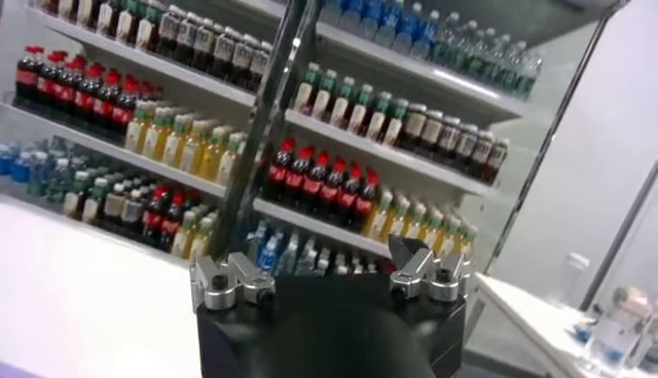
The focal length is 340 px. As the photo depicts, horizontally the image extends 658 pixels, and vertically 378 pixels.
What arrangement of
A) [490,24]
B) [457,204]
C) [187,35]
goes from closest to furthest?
[187,35] → [490,24] → [457,204]

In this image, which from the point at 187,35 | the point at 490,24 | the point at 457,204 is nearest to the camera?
the point at 187,35

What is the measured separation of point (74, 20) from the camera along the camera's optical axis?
4.051 feet

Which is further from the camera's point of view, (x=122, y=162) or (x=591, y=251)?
(x=591, y=251)

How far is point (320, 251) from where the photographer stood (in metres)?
1.48

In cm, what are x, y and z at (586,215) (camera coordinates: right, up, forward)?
(145.7, -12.8, 193.9)

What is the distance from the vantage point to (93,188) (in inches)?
51.14

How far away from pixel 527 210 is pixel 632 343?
1330 mm

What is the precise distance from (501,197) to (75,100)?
1663 millimetres

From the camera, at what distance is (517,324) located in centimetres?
90.9

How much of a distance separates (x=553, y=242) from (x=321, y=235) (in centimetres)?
139.9

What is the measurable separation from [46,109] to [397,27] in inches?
53.28

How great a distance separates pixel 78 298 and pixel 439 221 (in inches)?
47.07

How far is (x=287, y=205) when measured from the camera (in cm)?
132.7

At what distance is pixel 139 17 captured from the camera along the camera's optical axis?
1228 mm

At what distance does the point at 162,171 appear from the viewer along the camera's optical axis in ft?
4.14

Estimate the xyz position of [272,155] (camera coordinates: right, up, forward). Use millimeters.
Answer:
(-233, 145, 1331)

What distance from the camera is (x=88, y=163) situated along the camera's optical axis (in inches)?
55.09

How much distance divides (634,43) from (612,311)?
175.3 cm

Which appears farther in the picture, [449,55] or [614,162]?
[614,162]

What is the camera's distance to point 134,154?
1.25 meters

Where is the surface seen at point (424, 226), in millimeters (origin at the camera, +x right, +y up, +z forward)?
(362, -133, 1350)

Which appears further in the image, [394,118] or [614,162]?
[614,162]
